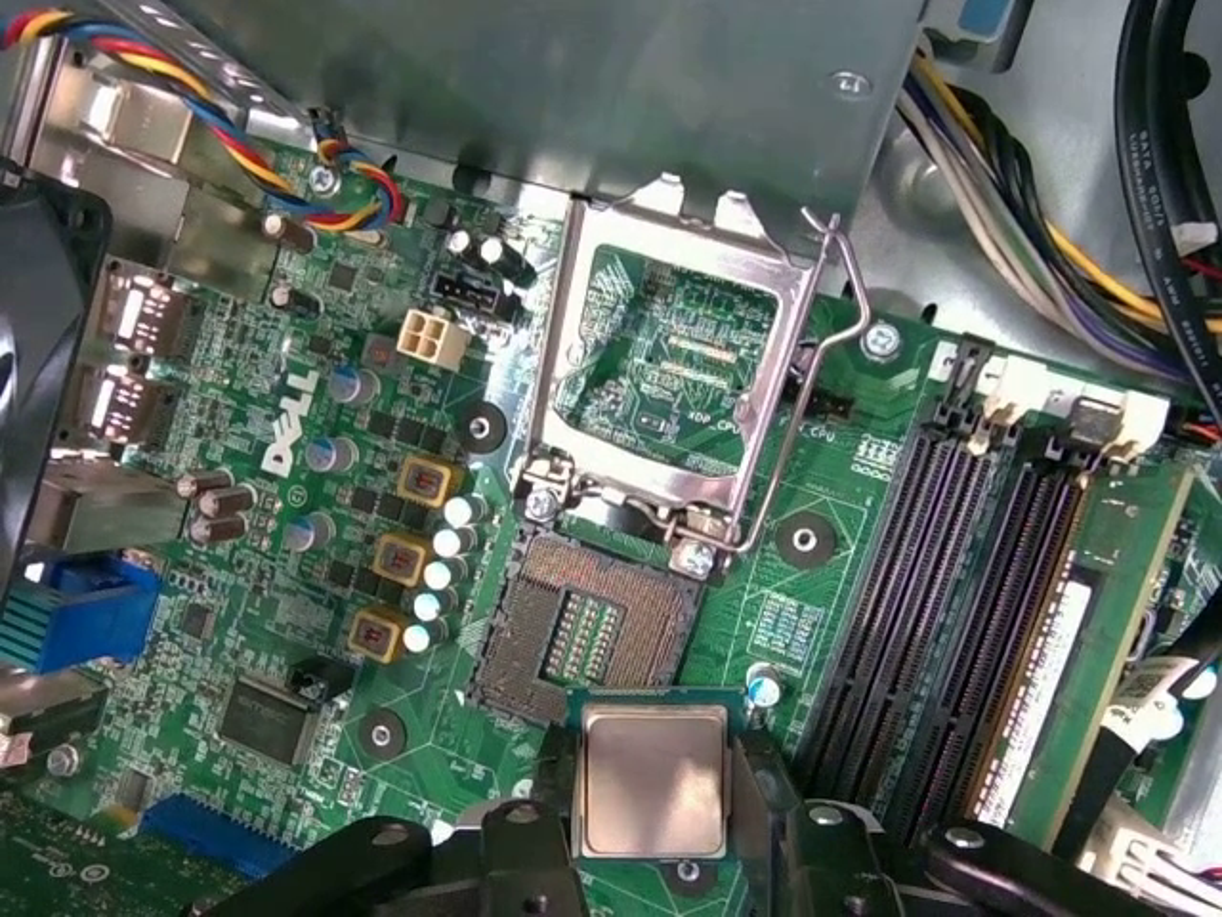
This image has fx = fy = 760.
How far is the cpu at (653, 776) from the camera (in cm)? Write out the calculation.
Actual size: about 3.3 cm
Edge pixels: (653, 705), (653, 858)
Size in the image = 858 - 705 = 153 px
Distance from the camera = focal length * actual size / size in the image = 760 * 3.3 / 153 = 16.4 cm
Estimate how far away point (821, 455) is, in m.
0.158
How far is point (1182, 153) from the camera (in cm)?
15.0
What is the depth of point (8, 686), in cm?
17.2
